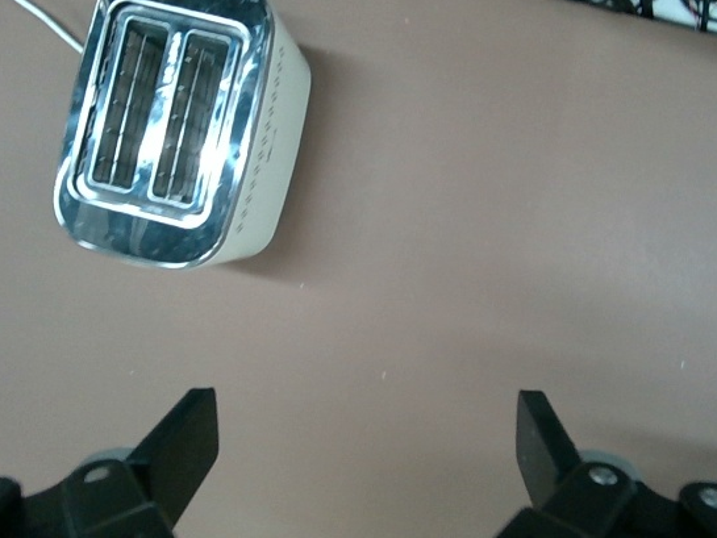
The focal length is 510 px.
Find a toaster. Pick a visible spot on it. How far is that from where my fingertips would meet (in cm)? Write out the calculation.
Where the fingertips would meet: at (366, 420), depth ≈ 16.4 cm
Toaster: at (188, 104), depth ≈ 44.8 cm
Ahead = object depth - fingertip depth = 44.8 - 16.4 = 28.4 cm
Right of the fingertips ≈ -17.5 cm
Down from the fingertips ≈ -17.1 cm
Total distance = sqrt(ahead^2 + right^2 + down^2) = sqrt(28.4^2 + (-17.5)^2 + (-17.1)^2) = 37.5 cm
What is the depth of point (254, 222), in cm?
48.4
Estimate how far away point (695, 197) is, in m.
0.580
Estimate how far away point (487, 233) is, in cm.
58.7
